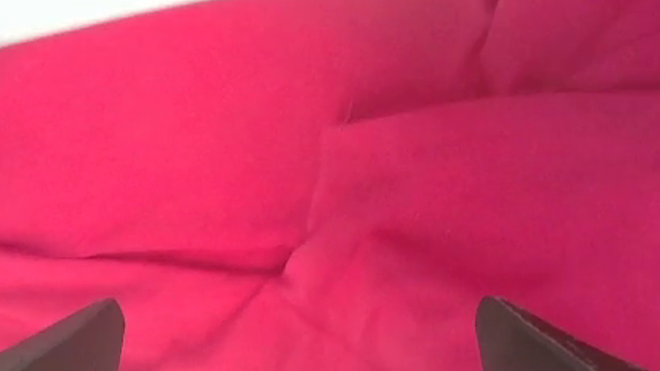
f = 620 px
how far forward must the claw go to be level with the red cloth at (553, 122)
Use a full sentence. Along the tool axis, the red cloth at (553, 122) sits beyond the tool tip by 3.9 inches.
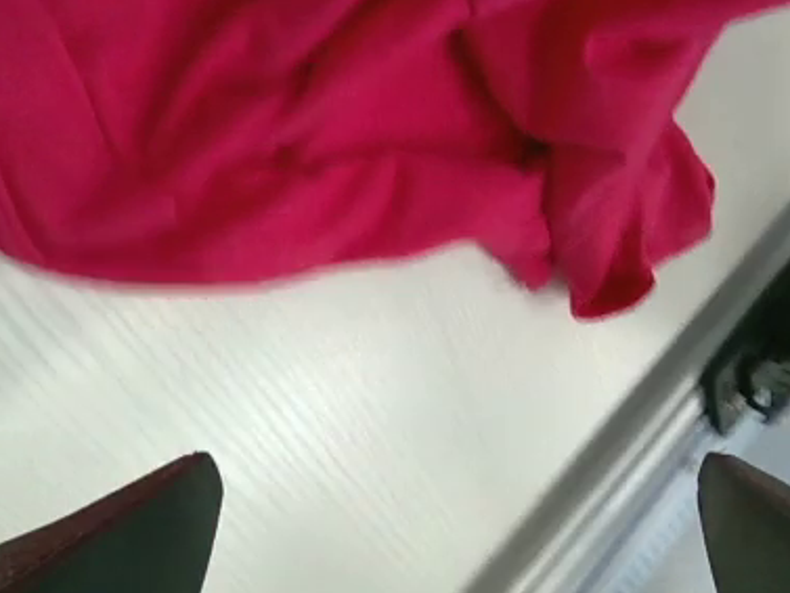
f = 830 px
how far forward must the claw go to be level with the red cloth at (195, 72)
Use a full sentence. Along the tool axis, the red cloth at (195, 72) sits beyond the tool tip by 5.0 inches.
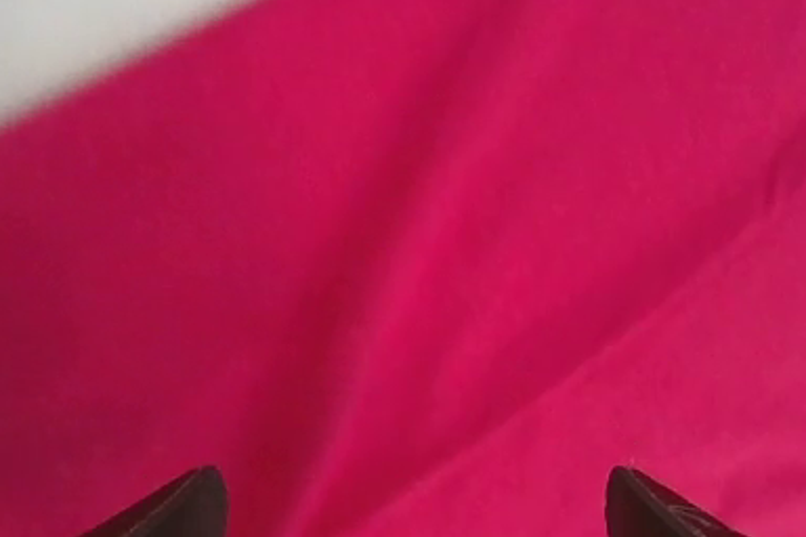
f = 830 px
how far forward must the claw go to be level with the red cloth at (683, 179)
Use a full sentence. Along the tool axis, the red cloth at (683, 179) sits beyond the tool tip by 4.4 inches.
